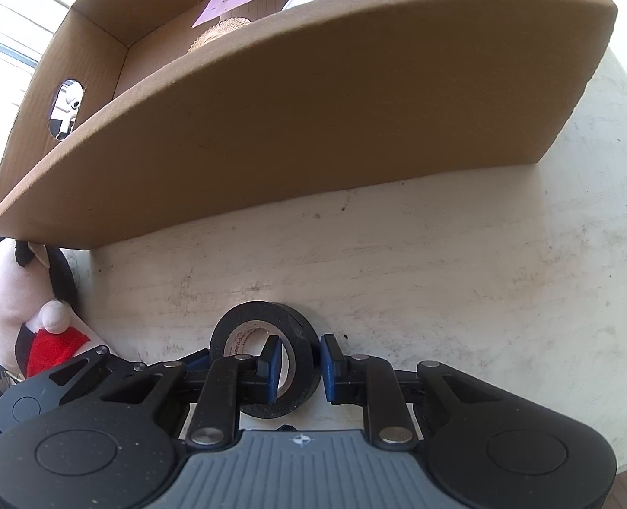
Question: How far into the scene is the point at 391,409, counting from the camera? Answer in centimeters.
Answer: Maybe 6.7 cm.

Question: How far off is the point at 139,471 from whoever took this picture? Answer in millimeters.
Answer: I'd say 40 mm.

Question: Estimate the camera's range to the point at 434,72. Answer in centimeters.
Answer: The depth is 7.7 cm.

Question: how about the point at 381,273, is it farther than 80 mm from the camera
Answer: Yes.

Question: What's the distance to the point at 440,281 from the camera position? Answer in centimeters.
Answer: Around 14.8 cm.

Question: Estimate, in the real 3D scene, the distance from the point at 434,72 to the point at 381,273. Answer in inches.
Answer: About 4.0 in, straight-line.

